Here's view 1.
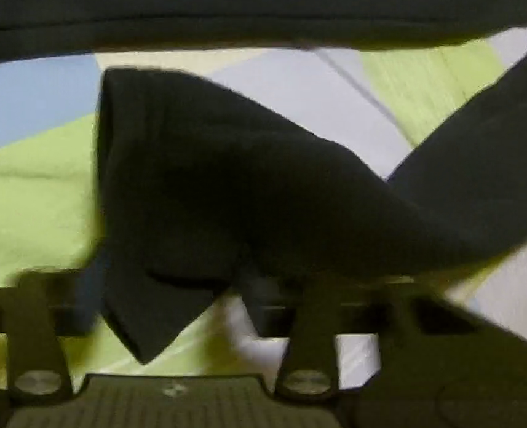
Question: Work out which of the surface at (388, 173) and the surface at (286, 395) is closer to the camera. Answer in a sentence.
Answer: Between the surface at (286, 395) and the surface at (388, 173), the nearer to the camera turns out to be the surface at (286, 395).

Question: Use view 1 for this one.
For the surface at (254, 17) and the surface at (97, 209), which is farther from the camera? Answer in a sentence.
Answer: Comparing the surface at (97, 209) and the surface at (254, 17), the more distant object is the surface at (254, 17).

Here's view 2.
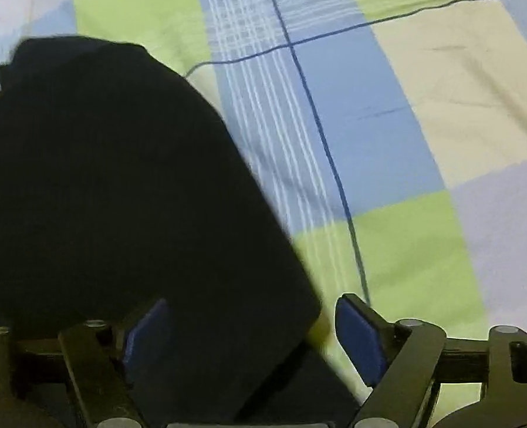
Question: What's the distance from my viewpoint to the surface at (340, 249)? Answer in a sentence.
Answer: The distance between the lens and the surface at (340, 249) is 0.268 m.

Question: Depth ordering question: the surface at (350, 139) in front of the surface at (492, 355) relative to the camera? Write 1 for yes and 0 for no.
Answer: 0

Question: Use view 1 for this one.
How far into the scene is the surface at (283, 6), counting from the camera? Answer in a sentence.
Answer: The surface at (283, 6) is at a depth of 0.246 m.

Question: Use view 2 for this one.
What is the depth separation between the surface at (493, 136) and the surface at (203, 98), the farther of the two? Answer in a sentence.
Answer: From the viewpoint, the surface at (203, 98) is farther than the surface at (493, 136) by approximately 0.057 m.

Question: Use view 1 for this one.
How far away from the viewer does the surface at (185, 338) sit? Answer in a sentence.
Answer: Relative to the camera, the surface at (185, 338) sits at a depth of 0.182 m.

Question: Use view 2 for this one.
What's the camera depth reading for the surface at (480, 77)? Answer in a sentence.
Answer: The camera sees the surface at (480, 77) at a depth of 0.286 m.

